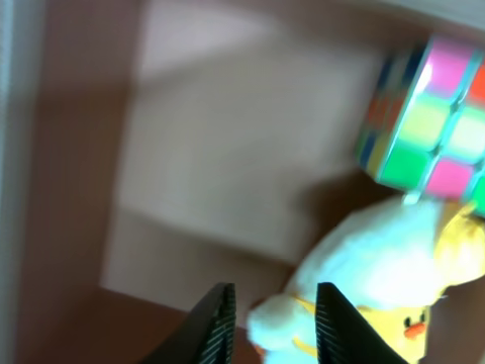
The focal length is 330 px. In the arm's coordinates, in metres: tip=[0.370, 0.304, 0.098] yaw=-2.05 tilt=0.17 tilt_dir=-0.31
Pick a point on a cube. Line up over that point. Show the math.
Cube: at (468, 105)
Spot straight below the gripper: (274, 195)
Offset right in the picture ~ 0.072 m
Offset up in the picture ~ 0.054 m
Picture right, in the arm's axes = (cos(yaw), sin(yaw)) = (cos(-2.05), sin(-2.05)) = (-0.461, -0.887)
Picture up, in the arm's axes = (-sin(yaw), cos(yaw)) = (0.887, -0.461)
Move = offset right * picture right + offset up * picture up = 0.072 * (-0.461, -0.887) + 0.054 * (0.887, -0.461) = (0.015, -0.089) m
New position = tip + move = (0.370, 0.304) + (0.015, -0.089) = (0.385, 0.215) m
Distance to move = sqrt(0.015**2 + (-0.089)**2) = 0.090 m
Lined up already (within 0.02 m)? 0.090 >= 0.02, so no
